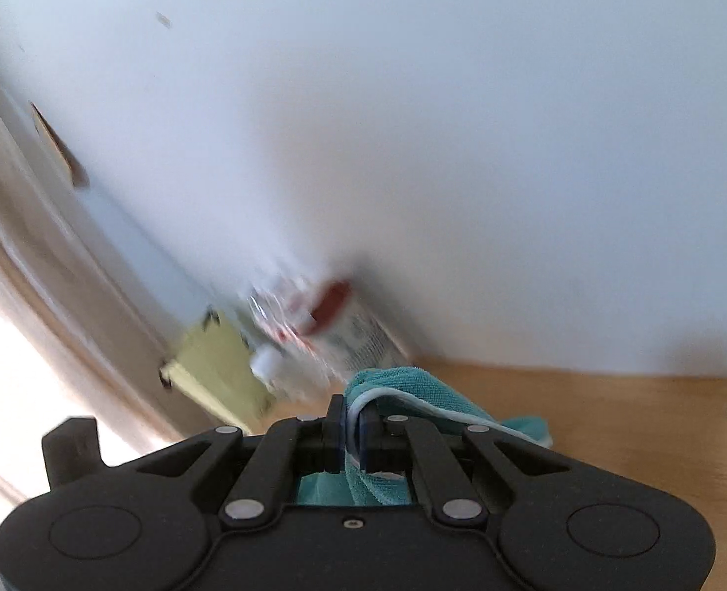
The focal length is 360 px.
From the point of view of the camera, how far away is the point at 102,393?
843 mm

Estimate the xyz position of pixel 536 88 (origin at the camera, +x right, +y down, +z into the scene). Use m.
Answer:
(0.093, -0.112, 0.161)

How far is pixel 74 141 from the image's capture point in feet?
2.208

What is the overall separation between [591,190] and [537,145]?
43 millimetres

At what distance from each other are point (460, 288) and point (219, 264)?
1.829 feet

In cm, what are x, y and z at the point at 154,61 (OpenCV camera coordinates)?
(-22.8, -26.5, 30.1)

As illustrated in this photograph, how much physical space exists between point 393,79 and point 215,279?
750 millimetres

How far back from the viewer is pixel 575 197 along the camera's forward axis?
199mm

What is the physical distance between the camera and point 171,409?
3.143ft

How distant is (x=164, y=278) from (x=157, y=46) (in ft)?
2.864

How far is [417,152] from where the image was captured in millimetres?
253

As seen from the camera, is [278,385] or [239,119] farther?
[278,385]

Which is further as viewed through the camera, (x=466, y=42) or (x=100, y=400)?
(x=100, y=400)

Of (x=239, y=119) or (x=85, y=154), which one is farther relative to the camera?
(x=85, y=154)

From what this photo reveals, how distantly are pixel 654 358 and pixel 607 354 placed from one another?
4.8 cm

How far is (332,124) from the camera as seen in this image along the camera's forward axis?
0.898 feet

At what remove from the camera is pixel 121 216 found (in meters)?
0.947

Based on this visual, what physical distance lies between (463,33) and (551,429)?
329mm

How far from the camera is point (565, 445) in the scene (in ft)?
0.932

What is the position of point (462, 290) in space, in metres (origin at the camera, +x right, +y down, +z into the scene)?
(0.095, -0.005, 0.352)

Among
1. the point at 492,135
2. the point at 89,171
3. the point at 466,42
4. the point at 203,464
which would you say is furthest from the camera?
the point at 89,171

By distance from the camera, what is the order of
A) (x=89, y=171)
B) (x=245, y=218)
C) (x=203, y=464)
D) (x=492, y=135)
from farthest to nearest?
(x=89, y=171), (x=245, y=218), (x=492, y=135), (x=203, y=464)

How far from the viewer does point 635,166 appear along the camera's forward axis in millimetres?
154
